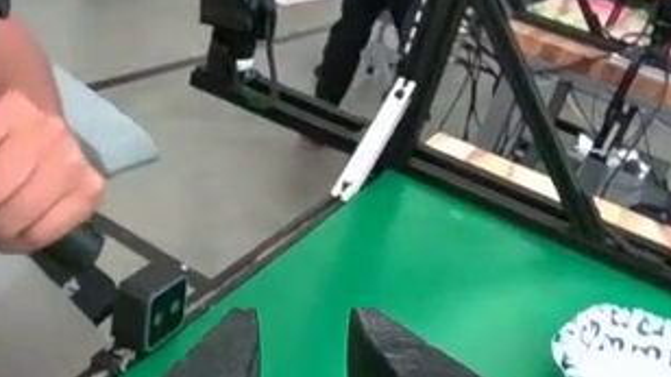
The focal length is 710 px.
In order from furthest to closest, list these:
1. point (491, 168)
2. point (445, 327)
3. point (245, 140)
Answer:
point (245, 140) > point (491, 168) > point (445, 327)

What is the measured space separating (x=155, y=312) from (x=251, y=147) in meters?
2.712

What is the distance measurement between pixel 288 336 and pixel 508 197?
1.375 feet

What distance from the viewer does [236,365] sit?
0.082 metres

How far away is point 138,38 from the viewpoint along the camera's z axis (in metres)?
4.010

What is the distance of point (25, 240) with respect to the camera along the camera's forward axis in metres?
0.305

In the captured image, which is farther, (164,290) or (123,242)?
(123,242)

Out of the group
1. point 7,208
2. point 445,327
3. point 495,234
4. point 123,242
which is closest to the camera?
point 7,208

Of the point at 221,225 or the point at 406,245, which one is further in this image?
the point at 221,225

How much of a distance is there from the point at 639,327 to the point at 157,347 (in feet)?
1.273

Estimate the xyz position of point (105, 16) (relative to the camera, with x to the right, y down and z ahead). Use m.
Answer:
(-1.384, -1.033, 4.192)

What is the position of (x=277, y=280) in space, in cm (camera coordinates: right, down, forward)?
(-4.9, 7.5, 57.9)

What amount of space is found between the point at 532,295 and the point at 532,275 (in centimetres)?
4.0

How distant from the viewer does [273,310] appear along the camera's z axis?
21.24 inches

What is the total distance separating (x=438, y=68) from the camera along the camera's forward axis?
79.8cm

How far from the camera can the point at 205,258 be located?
2.273m

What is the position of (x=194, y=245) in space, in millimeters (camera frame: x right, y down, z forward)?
(-471, 188, 2322)

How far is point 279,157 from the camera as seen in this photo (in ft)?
10.189

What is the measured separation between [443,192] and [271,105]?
0.243 meters

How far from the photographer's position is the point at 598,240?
78.8 cm

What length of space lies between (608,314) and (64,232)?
1.454ft

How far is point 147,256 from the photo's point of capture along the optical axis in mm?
2175

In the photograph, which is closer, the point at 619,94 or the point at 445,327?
the point at 445,327
